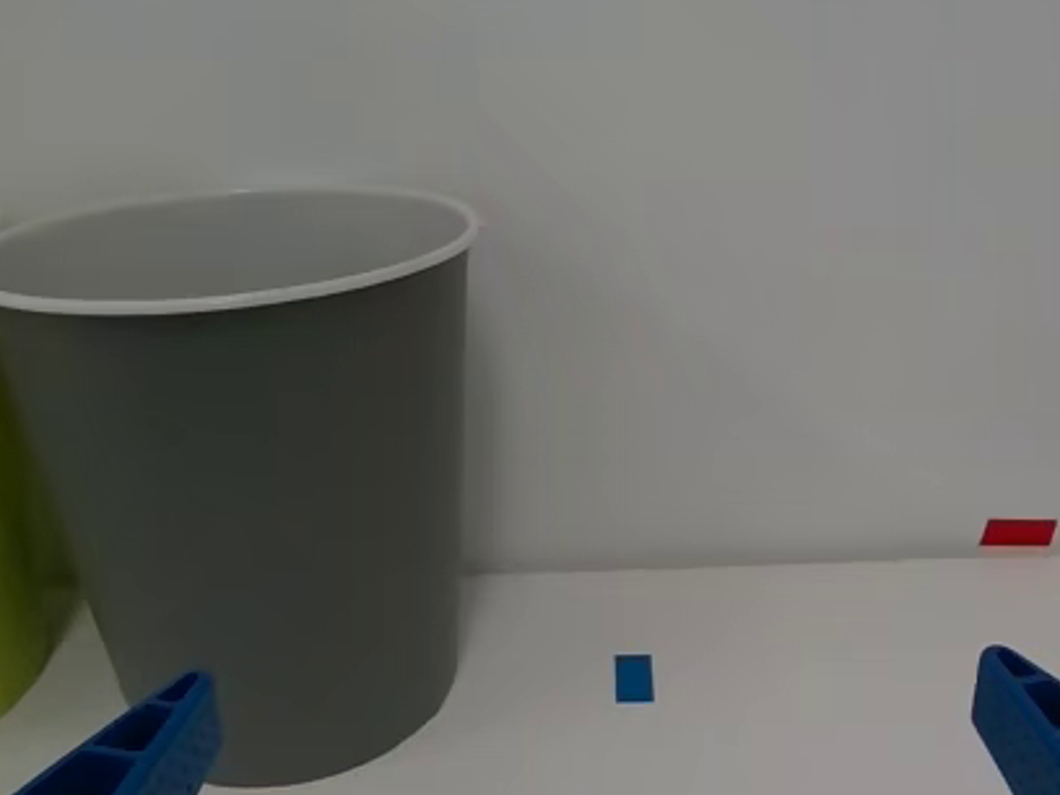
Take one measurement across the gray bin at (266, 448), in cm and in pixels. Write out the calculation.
True size ≈ 28.4 cm
Opposite edges: (227, 193), (227, 783)
Size in the image = 783 − 193 = 590 px
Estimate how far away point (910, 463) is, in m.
0.601
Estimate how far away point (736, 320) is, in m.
0.563
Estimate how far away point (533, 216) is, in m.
0.535
